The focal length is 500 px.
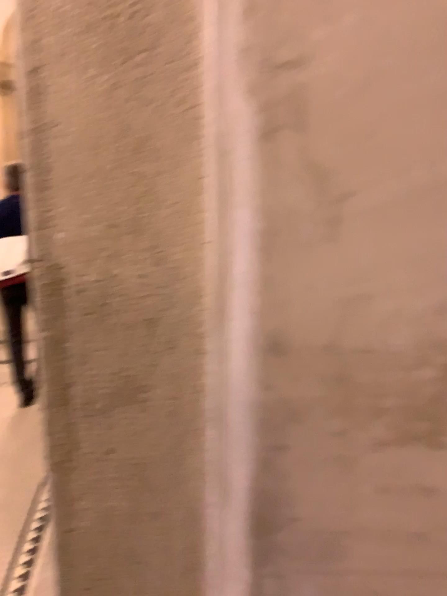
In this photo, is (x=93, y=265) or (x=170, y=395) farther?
(x=170, y=395)

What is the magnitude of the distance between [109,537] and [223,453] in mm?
175

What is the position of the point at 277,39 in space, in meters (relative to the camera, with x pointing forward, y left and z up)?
(0.36, -0.04, 0.18)

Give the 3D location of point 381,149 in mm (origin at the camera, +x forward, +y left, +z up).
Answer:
(359, -112, 105)

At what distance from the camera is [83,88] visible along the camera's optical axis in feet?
1.42

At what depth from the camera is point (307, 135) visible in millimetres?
365

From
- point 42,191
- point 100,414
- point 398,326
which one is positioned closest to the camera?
point 398,326

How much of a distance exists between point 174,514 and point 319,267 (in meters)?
0.31

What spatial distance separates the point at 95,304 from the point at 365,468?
0.28m

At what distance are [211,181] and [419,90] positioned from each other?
7.3 inches

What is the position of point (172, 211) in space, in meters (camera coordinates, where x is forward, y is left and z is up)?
(0.47, 0.05, 0.08)

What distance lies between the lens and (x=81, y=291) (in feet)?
1.53

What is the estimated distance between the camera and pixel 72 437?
496mm

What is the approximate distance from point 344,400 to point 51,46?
1.25ft

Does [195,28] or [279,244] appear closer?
[279,244]

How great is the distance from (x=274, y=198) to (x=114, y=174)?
158mm

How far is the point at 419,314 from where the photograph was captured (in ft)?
1.24

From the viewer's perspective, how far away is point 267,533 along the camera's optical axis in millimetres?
434

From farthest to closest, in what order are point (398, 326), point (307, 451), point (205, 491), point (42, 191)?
point (205, 491) → point (42, 191) → point (307, 451) → point (398, 326)

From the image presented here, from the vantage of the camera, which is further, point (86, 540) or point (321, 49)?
point (86, 540)

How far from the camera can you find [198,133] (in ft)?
1.51

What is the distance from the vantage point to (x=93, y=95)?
1.42 feet

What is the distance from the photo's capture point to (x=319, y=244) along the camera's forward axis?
379 millimetres
